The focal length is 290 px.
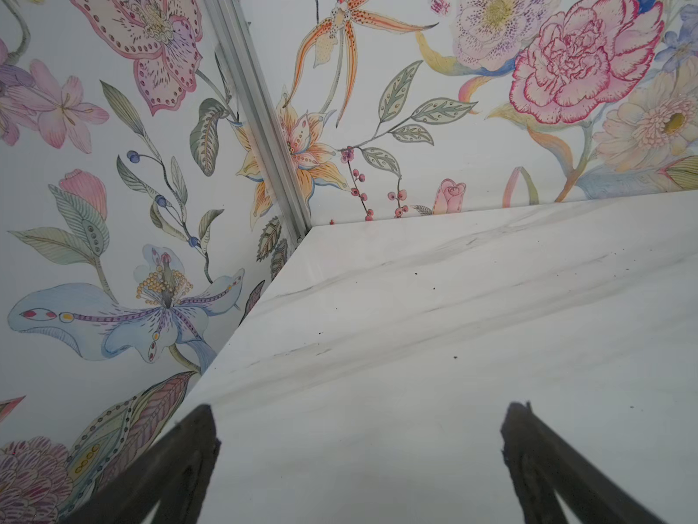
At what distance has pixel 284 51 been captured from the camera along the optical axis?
43.5 cm

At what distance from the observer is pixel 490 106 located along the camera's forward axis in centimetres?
39.9

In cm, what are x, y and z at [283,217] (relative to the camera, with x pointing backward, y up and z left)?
(-55.2, 7.8, 12.1)

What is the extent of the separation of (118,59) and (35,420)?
1.024ft

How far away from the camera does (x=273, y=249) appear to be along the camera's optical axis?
521 millimetres

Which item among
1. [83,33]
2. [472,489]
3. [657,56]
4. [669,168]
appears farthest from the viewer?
[669,168]

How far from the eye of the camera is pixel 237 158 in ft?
1.479

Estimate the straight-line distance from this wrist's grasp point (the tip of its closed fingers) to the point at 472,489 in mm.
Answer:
129

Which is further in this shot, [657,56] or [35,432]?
[657,56]

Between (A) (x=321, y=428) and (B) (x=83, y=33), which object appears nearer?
(A) (x=321, y=428)

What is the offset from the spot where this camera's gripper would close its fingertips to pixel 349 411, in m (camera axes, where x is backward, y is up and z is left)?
(-0.138, -0.060, 0.003)

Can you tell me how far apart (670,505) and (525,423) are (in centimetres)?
14.8

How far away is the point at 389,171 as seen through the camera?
0.486 meters

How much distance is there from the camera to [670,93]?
1.110ft

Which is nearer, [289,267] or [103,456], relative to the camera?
[103,456]

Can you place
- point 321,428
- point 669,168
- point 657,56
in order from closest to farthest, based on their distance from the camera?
point 321,428 → point 657,56 → point 669,168

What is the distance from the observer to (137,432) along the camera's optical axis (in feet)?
1.012

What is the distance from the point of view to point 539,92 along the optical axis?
0.376 meters

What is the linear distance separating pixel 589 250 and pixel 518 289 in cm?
9.7

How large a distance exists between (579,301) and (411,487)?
0.680 ft

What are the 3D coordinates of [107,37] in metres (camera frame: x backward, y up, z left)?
(-0.291, 0.205, 0.235)

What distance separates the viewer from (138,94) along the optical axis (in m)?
0.317

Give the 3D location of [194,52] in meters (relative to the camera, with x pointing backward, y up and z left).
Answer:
(-0.385, 0.256, 0.200)

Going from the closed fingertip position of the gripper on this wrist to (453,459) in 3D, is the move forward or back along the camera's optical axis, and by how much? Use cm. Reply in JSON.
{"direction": "forward", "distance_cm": 9.2}

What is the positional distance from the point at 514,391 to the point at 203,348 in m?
0.351

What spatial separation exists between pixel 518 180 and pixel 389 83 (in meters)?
0.236

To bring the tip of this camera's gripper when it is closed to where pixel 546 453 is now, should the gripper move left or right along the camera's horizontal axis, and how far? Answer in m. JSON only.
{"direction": "right", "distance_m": 0.046}
